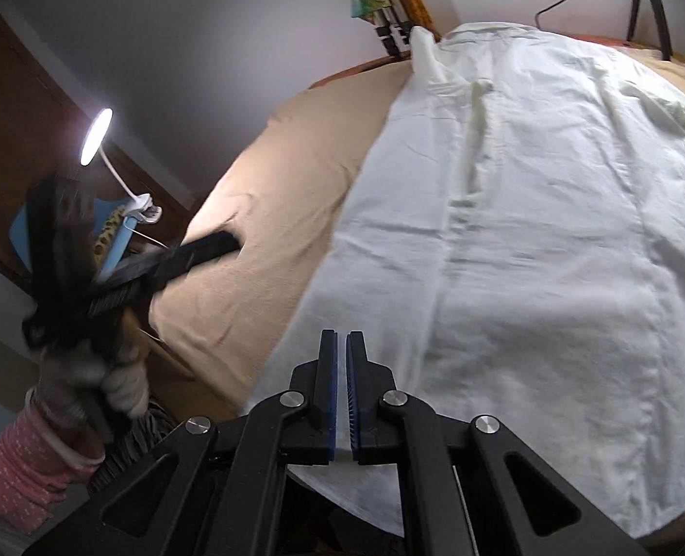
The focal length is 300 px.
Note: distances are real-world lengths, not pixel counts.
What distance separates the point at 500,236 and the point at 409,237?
0.200 ft

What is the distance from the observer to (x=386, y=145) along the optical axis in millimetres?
268

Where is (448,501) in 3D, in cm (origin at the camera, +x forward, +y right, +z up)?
(4.3, 2.1, -4.4)

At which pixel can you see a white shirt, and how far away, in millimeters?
(553, 229), 148 millimeters

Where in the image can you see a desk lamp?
[97, 137]

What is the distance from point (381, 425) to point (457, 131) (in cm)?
25.4

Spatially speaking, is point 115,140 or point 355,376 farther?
point 115,140

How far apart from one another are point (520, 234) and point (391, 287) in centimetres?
8.8

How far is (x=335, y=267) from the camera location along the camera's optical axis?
0.207m

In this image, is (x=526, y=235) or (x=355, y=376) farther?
(x=526, y=235)

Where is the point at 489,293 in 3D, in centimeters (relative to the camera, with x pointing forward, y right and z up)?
(14.8, 8.0, -0.9)

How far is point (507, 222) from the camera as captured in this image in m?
0.166

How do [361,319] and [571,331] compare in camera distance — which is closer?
[571,331]

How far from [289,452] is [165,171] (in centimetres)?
170.4

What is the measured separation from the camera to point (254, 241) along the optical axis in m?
0.331

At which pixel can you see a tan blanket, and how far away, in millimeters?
[257, 229], 339 millimeters

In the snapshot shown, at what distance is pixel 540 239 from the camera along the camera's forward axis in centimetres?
15.0

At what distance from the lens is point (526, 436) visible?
10.8 centimetres

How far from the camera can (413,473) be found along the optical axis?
52 mm

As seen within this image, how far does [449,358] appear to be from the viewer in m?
0.143
